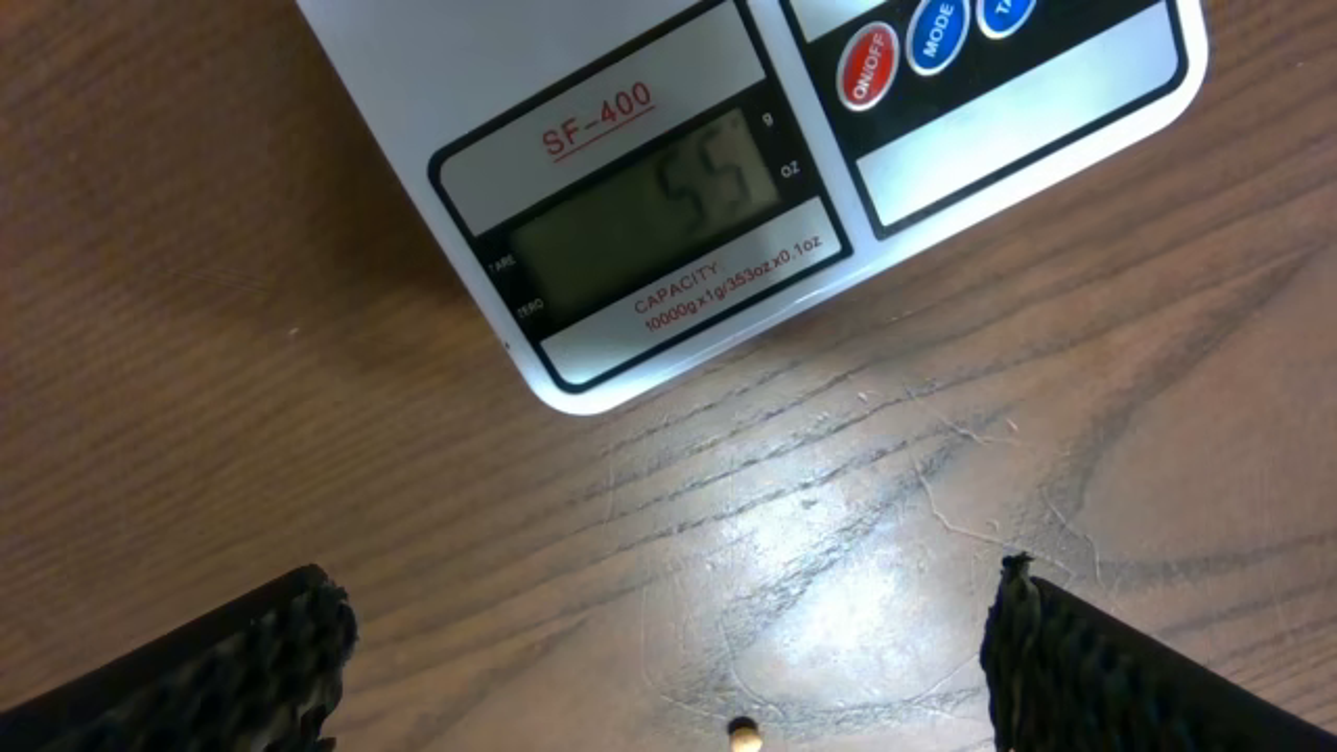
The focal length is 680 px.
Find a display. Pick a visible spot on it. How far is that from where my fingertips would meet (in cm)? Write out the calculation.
Where the fingertips would meet: pixel (666, 616), depth ≈ 9.5 cm
Display: pixel (694, 189), depth ≈ 13.5 cm
Forward = object depth − fingertip depth = 13.5 − 9.5 = 4.0 cm
Right of the fingertips ≈ 0.5 cm
Down from the fingertips ≈ -7.1 cm
Straight-line distance = √(forward² + right² + down²) = √(4.0² + 0.5² + (-7.1)²) = 8.2 cm
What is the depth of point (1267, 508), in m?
0.169
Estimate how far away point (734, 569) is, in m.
0.174
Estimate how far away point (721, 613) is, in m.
0.177
